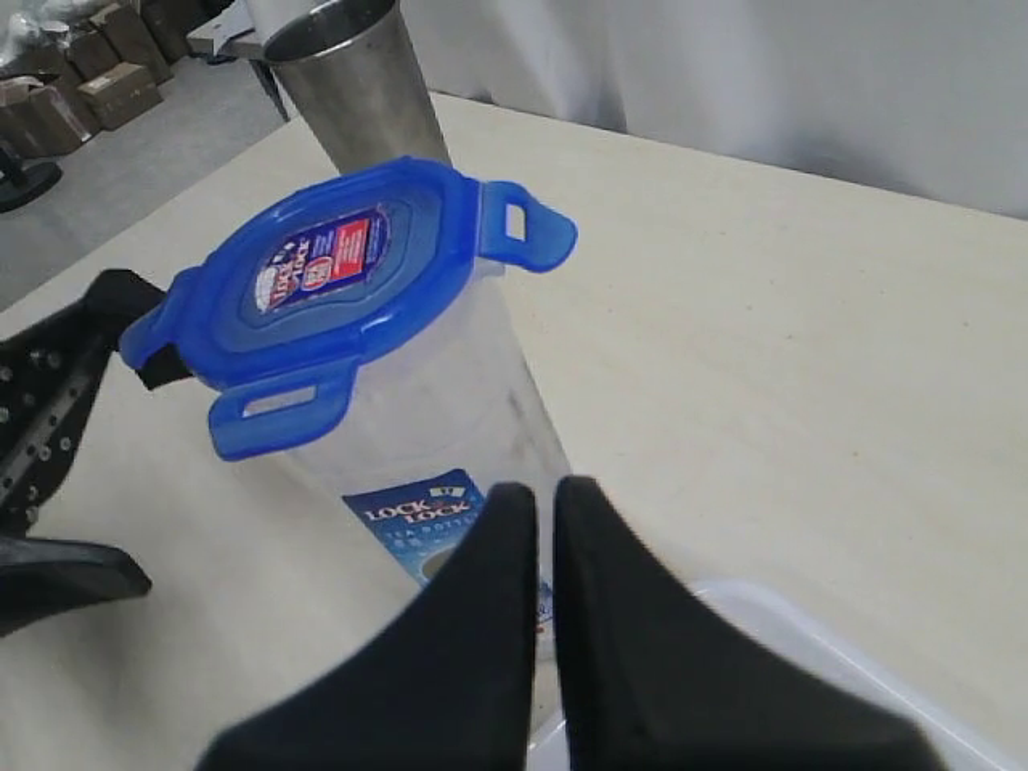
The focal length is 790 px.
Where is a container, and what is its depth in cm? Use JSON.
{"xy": [350, 336], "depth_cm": 18.1}
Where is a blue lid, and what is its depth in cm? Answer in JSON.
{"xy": [333, 277], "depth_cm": 20.3}
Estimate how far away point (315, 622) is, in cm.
35.5
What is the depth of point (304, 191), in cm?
24.5
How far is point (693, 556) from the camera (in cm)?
32.2
